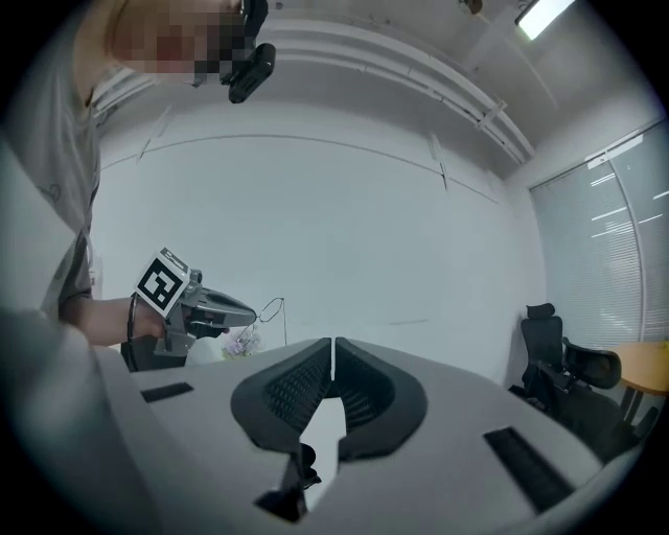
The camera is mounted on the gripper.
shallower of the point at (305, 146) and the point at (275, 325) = the point at (275, 325)
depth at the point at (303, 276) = 720mm
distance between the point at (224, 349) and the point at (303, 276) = 434mm
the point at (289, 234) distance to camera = 734mm
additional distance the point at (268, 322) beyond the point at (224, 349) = 240mm
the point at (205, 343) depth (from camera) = 565mm
